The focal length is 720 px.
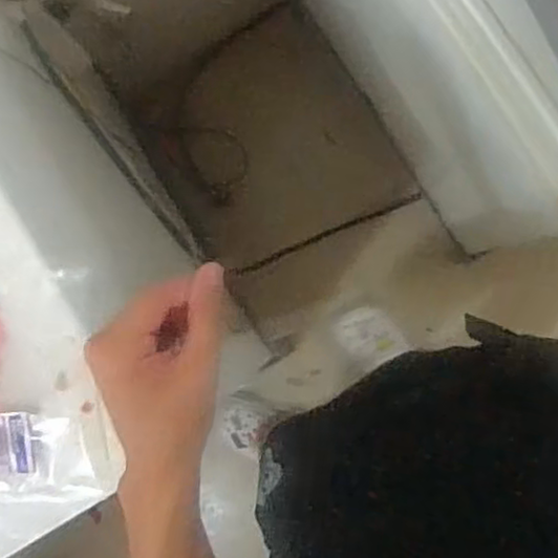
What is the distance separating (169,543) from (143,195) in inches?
29.25

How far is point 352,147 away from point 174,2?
507 mm

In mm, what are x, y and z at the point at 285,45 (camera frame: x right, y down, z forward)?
(14, -519, 1586)

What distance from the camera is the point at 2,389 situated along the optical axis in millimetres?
605

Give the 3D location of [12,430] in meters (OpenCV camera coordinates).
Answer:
(-0.223, 0.126, 0.598)

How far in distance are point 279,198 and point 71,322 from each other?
1109 millimetres

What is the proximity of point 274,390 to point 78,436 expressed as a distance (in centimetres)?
110.0

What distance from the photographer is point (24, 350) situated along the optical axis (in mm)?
600

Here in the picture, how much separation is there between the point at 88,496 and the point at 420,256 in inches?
44.52

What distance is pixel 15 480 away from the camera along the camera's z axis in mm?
608

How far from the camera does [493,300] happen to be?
154.8 centimetres

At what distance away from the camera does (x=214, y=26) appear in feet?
4.99

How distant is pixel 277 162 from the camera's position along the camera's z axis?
1658mm

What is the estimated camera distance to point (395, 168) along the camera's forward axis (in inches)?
63.99

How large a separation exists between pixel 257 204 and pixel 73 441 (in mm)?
1124

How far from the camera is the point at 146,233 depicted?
1047 millimetres

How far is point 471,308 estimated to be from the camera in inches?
61.80

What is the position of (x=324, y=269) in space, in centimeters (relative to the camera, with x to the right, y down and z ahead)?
(10.3, -2.5, 167.6)
